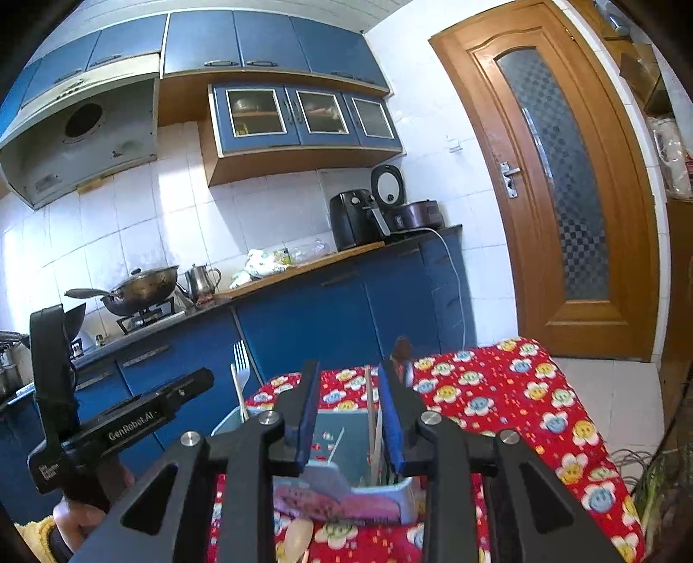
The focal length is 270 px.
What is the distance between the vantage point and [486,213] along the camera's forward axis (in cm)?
121.7

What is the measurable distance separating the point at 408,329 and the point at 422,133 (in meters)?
1.13

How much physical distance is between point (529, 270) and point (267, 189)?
1.40 m

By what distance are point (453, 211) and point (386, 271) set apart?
67.2 cm

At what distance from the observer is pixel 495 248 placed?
1.25 m

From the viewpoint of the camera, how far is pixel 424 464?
67 mm

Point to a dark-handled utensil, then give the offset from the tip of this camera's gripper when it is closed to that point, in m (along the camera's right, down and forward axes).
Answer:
(402, 351), offset (0.041, 0.002, 0.069)

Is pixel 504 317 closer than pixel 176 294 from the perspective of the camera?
No

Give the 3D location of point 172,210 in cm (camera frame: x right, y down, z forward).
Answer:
(-80.2, -41.3, 97.3)

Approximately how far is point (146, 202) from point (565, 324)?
2.08 meters

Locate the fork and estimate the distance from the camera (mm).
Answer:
(241, 364), 291 mm

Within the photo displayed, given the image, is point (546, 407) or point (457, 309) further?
point (457, 309)

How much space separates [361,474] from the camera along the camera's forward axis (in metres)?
0.24

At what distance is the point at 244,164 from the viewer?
0.99m

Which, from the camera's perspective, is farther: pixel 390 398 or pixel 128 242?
pixel 128 242

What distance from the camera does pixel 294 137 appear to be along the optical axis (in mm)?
1000

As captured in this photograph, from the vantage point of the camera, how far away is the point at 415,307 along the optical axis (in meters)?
1.15

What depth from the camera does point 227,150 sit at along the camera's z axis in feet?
2.74

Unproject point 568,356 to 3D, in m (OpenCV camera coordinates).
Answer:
(1.156, 0.289, 1.010)
